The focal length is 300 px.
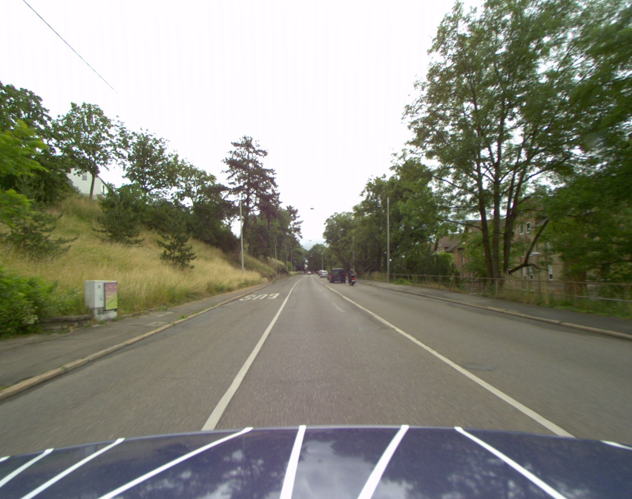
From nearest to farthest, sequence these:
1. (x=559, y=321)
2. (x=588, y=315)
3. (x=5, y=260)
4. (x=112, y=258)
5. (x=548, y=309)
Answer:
(x=559, y=321)
(x=588, y=315)
(x=548, y=309)
(x=5, y=260)
(x=112, y=258)

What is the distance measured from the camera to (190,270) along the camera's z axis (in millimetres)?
22981

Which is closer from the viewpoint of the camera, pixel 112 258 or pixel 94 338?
pixel 94 338

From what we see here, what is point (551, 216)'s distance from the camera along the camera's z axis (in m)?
11.0

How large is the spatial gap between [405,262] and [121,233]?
1021 inches

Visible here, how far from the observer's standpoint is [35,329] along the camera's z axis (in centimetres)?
771

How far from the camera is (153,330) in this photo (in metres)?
8.80

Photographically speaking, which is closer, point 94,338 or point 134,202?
point 94,338

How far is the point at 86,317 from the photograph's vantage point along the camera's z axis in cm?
864

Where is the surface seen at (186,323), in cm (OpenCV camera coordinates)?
(-459, 260, 1031)

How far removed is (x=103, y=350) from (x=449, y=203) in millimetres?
17120

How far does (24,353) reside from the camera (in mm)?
6231

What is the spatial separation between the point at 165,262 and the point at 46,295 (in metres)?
12.9

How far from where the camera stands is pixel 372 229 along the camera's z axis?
131 feet

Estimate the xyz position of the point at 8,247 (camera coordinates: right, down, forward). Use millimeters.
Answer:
(-13605, -59, 12891)

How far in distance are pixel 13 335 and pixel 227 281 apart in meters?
16.0

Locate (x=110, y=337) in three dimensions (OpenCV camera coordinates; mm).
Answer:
(-5550, 2369, 7768)

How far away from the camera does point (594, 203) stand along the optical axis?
10.4 m

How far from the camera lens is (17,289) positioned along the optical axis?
702 cm

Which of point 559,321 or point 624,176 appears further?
point 624,176

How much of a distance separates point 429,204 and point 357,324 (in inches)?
598

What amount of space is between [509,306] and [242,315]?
10.2m

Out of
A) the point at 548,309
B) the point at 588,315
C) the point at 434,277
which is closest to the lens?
the point at 588,315
